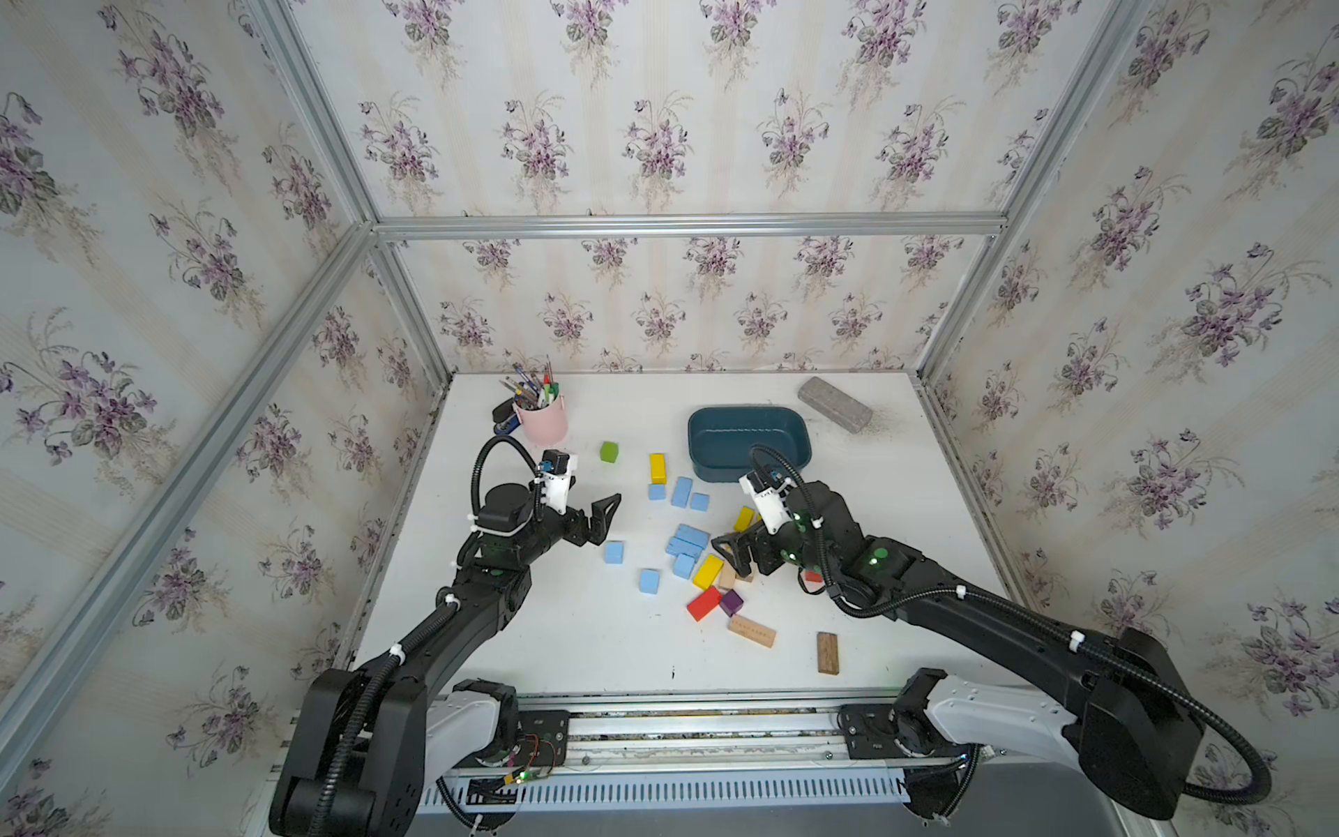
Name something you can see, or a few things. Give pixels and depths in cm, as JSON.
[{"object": "pink pen cup", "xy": [547, 426], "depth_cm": 103.3}, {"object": "yellow upright block", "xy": [657, 463], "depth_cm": 103.4}, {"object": "grey stone brick", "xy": [835, 403], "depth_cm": 113.7}, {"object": "red rectangular block", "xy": [699, 607], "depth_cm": 87.0}, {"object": "dark wood block", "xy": [826, 642], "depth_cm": 82.6}, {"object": "purple cube block", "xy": [731, 601], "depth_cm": 85.7}]
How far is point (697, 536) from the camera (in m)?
0.950
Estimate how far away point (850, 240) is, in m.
1.033
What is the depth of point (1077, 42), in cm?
77.2
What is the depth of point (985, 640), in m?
0.495
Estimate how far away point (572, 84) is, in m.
0.812
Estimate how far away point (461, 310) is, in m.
1.126
